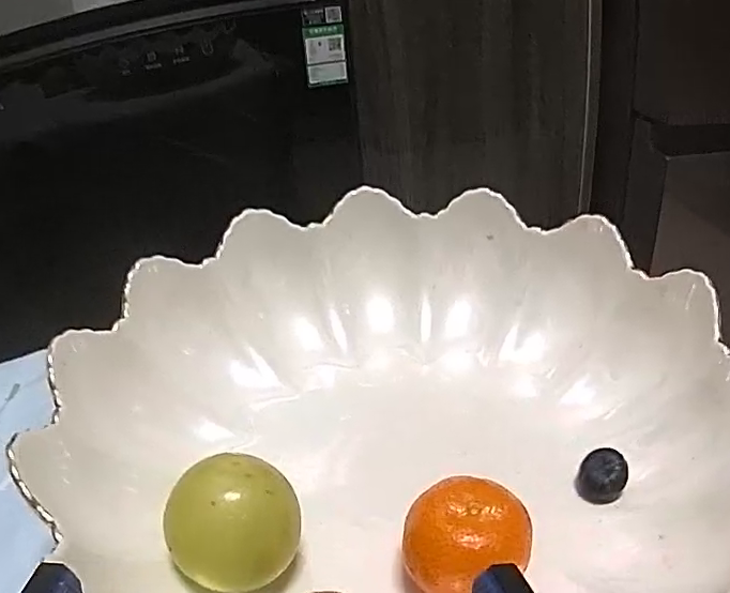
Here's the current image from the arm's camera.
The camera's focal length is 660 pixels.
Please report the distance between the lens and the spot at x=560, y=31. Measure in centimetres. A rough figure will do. 74cm
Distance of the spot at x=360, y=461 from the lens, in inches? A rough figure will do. 11in
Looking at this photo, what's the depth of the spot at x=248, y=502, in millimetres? 201mm
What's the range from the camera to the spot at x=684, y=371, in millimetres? 257mm
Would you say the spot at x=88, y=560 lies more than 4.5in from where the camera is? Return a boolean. true
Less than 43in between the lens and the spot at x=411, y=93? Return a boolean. true
